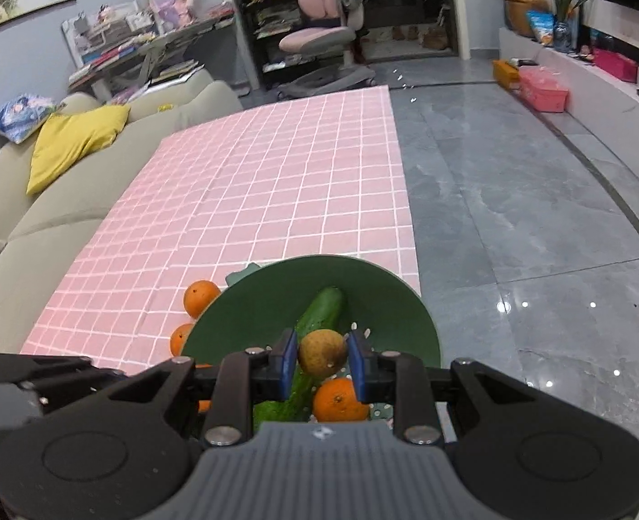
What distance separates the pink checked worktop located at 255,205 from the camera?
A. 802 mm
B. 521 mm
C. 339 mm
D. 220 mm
B
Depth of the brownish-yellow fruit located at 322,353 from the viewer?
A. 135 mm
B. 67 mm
A
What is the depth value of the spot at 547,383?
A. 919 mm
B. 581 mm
B
